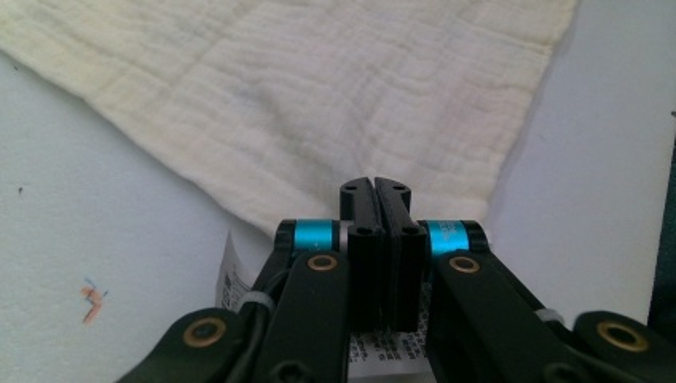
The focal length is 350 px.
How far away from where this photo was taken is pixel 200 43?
0.16m

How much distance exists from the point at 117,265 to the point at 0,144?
0.07 meters

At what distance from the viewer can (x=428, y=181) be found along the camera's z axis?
129 mm

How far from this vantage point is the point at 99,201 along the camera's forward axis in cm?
12.2

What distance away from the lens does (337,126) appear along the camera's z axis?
140 millimetres

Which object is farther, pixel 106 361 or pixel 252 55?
pixel 252 55

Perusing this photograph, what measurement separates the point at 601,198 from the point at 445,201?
0.195ft

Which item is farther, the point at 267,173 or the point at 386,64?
the point at 386,64

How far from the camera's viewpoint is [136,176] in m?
0.13

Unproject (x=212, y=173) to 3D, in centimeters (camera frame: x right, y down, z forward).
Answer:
(-4.7, -0.7, 12.8)

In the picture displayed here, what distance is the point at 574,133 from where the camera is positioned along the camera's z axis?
14.1 centimetres

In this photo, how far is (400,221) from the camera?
0.265ft

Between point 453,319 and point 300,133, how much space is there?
0.310ft

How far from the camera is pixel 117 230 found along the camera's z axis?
0.12 meters

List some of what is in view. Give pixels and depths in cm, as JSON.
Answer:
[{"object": "white printed tag", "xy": [235, 280], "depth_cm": 10.1}, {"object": "cloth", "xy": [319, 120], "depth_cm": 14.1}]

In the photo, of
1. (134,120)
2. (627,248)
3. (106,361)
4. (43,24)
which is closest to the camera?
(106,361)

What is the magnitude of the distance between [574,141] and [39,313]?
19.8cm

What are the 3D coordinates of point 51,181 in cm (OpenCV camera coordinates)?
(-10.5, -0.4, 12.5)
